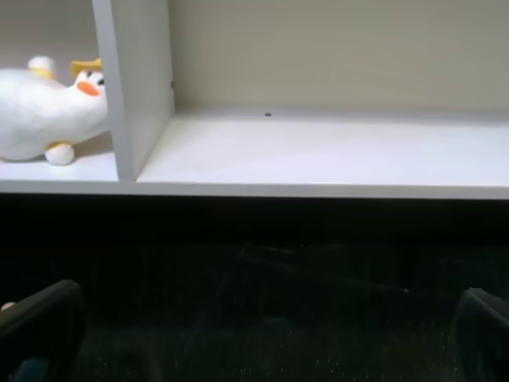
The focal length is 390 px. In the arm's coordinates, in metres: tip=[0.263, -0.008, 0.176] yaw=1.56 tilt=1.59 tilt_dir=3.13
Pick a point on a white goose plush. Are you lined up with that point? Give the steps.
White goose plush: at (36, 116)
Going straight down, the gripper lands: below the image
Gap right in the image ≈ -0.199 m
Gap up in the image ≈ 0.229 m
Image right, in the arm's axes = (cos(yaw), sin(yaw)) = (cos(1.56), sin(1.56)) = (0.011, 1.000)
Image up, in the arm's axes = (-sin(yaw), cos(yaw)) = (-1.000, 0.011)
Move = gap right · image right + gap up · image up = -0.199 · (0.011, 1.000) + 0.229 · (-1.000, 0.011) = (-0.231, -0.196) m
Goal = tip + move = (0.263, -0.008) + (-0.231, -0.196) = (0.032, -0.204) m
Length of the move = √((-0.231)² + (-0.196)²) = 0.303 m
Lined up (within 0.02 m)? 0.303 ≥ 0.02, so no
